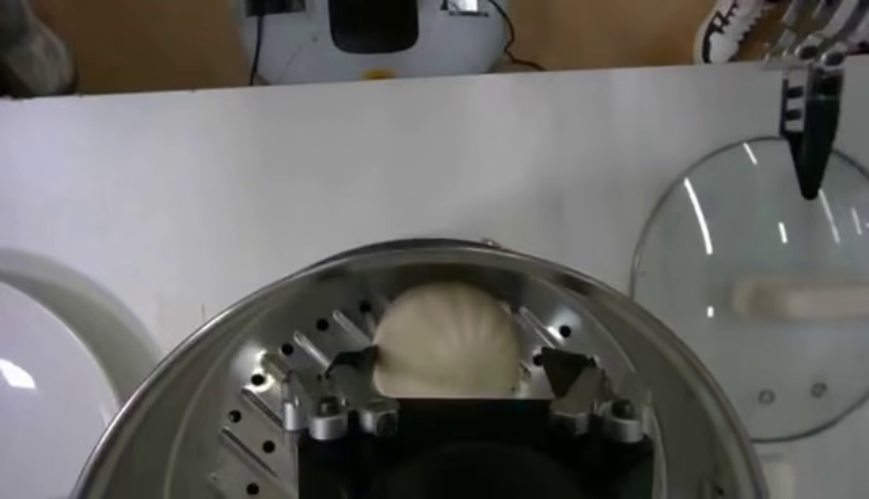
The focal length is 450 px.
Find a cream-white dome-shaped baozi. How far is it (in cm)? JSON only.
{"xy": [447, 339], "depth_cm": 21.6}
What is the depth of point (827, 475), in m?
0.43
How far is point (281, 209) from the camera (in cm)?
37.8
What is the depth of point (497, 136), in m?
0.40
